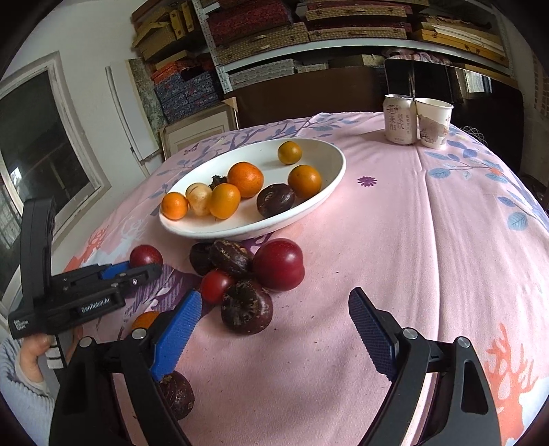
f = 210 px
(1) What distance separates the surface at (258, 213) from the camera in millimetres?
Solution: 234
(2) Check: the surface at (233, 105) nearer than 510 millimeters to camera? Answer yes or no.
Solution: No.
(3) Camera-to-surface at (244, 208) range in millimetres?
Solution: 250
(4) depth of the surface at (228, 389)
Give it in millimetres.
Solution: 113
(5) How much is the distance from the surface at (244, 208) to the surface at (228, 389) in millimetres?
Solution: 193
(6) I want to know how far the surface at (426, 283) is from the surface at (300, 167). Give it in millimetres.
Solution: 169
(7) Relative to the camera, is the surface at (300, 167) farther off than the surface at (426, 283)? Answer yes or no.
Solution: Yes.
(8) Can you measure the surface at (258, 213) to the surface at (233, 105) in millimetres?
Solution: 1112
